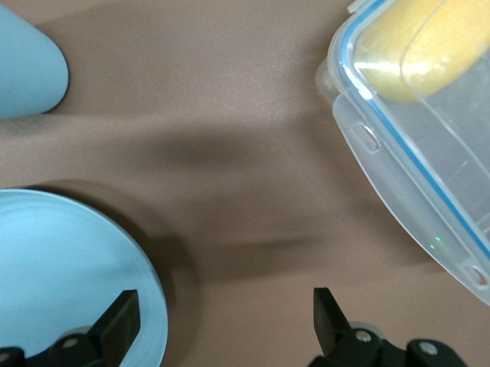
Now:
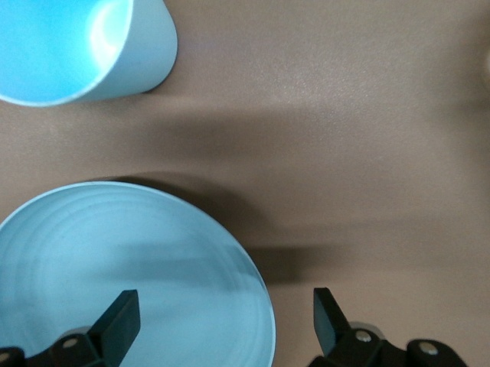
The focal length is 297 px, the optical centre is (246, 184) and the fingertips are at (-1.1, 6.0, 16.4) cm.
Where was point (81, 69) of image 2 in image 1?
out of view
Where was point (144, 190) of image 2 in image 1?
[55, 198]
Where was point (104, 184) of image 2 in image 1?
[19, 192]
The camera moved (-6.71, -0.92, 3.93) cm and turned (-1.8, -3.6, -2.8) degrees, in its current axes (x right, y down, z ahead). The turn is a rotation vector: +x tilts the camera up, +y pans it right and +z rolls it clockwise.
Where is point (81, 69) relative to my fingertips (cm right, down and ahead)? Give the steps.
Same point in image 1: out of view, so can't triangulate
Estimated depth ≈ 16.6 cm
Right of the camera = (x - centre x) · depth / focal length = (81 - 246) · 16.6 / 297 = -9.2 cm
Down from the camera = (y - centre y) · depth / focal length = (69 - 184) · 16.6 / 297 = -6.4 cm
Offset = (right, down, depth) - fingertips = (-9.2, -6.4, 16.6) - (-1.1, 6.0, 16.4) = (-8.1, -12.4, 0.2) cm
Between the fingers? no
